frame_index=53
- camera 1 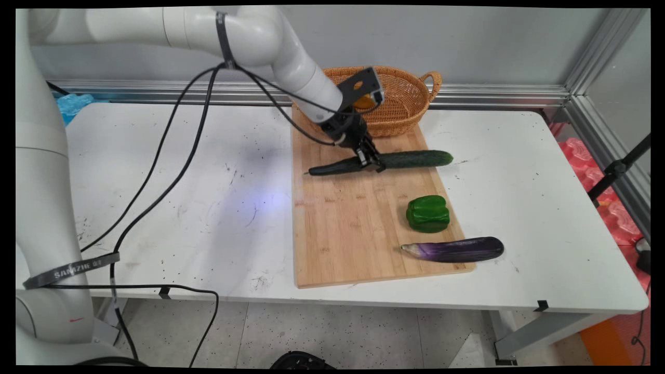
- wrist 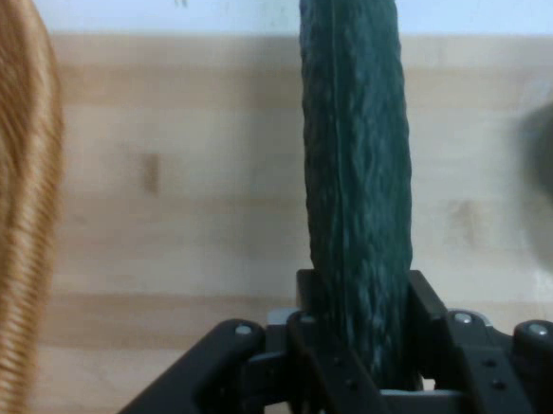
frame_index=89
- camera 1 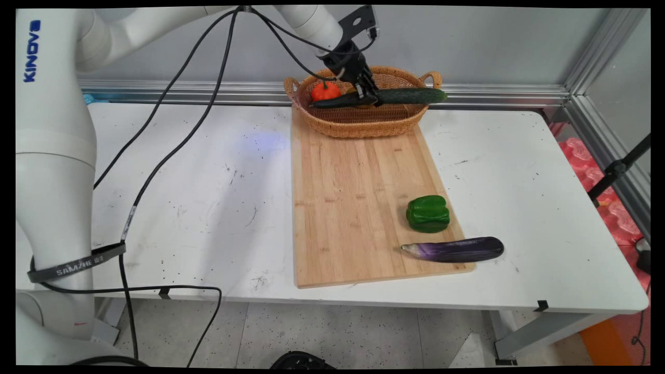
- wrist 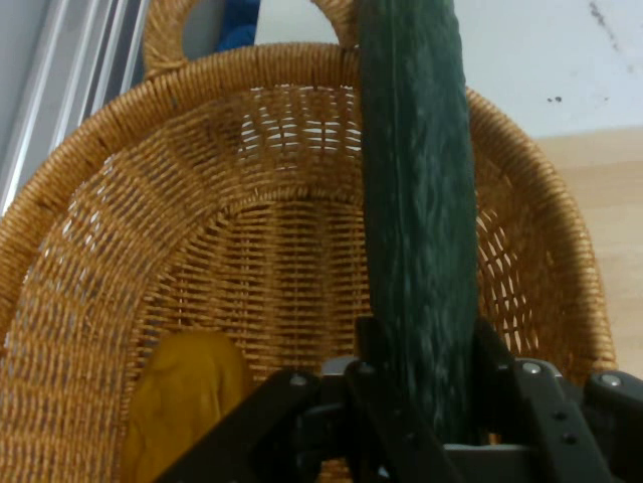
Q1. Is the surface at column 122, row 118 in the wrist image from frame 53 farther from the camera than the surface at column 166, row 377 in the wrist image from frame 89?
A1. yes

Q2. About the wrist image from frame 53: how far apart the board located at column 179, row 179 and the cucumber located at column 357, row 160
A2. 14.3 cm

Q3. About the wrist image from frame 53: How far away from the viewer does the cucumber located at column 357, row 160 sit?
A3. 15.4 cm

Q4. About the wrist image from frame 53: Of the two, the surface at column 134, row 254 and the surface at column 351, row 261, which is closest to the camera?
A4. the surface at column 351, row 261

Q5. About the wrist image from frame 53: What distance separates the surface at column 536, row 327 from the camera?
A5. 13.9 cm

